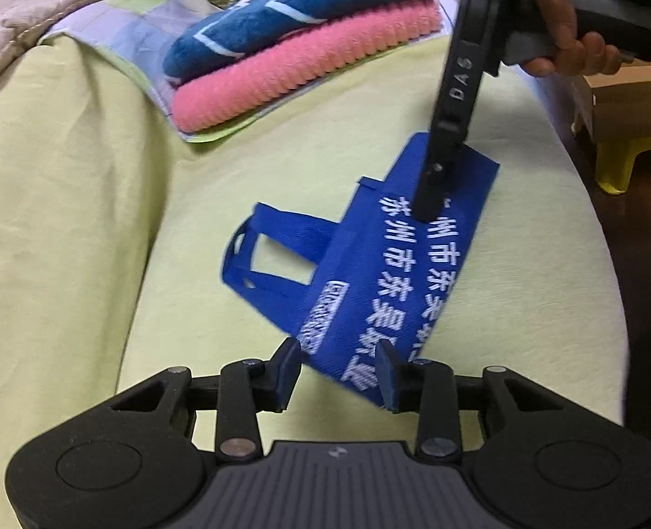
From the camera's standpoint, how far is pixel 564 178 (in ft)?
0.691

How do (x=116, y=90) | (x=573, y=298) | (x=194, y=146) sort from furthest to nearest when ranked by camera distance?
(x=194, y=146)
(x=116, y=90)
(x=573, y=298)

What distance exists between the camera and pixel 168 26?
0.541m

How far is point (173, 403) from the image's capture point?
74mm

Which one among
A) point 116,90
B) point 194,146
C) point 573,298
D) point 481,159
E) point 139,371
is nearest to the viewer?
point 573,298

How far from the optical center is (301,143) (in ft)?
1.332

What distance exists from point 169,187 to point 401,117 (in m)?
0.449

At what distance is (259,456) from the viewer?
61mm

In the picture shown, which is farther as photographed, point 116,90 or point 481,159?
point 116,90

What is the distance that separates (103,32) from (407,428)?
2.407ft

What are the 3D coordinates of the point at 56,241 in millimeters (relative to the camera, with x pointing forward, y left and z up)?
(354, 363, 31)

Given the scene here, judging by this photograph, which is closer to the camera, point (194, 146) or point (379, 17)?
point (379, 17)

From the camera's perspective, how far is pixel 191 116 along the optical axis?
54.5 cm

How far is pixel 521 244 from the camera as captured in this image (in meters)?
0.202

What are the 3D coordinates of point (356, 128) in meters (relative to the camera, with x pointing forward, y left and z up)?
(0.361, -0.033, 0.152)

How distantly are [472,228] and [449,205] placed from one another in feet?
0.067

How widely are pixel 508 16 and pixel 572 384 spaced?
0.636 ft

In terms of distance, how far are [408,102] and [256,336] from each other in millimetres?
289

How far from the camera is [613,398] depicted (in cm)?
12.8

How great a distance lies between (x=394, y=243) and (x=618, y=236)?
0.592 metres

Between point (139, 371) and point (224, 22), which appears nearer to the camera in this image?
point (139, 371)

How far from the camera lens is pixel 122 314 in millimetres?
437

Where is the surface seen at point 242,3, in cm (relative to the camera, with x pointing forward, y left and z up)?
(49.5, 16.4, 49.4)
